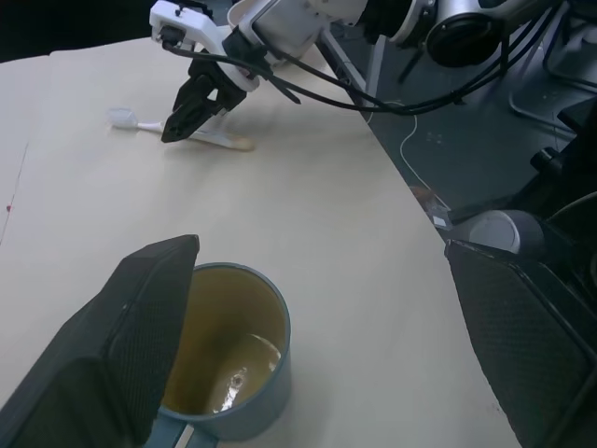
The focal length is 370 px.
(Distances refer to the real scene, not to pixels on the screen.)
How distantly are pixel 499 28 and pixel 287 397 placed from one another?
0.363 metres

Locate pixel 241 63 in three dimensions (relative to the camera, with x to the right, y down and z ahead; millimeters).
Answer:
(-56, -159, 360)

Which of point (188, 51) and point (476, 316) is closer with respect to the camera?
point (476, 316)

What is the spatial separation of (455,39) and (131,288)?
1.234 ft

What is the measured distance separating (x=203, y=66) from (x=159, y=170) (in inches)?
4.98

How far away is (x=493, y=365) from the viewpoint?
7.9 cm

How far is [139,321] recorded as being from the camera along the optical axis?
2.55 inches

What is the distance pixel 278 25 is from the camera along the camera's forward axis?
34.8cm

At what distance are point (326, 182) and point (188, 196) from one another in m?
0.148

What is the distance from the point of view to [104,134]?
0.469 m

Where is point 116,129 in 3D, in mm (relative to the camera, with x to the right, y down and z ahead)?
(-237, -125, 475)

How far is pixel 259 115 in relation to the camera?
473mm

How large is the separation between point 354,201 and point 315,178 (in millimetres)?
51

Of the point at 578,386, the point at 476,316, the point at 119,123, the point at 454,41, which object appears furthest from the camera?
the point at 119,123

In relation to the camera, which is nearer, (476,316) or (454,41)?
(476,316)

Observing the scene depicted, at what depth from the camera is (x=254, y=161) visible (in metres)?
0.420

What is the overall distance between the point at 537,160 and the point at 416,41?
35.7 centimetres

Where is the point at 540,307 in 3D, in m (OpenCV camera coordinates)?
(0.044, 0.015, 0.066)

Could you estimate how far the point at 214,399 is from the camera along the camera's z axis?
0.248m

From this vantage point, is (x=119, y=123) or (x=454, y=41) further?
(x=119, y=123)

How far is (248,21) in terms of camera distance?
345 millimetres

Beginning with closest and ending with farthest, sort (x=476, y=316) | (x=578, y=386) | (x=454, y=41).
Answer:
(x=578, y=386), (x=476, y=316), (x=454, y=41)

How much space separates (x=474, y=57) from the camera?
1.171 feet
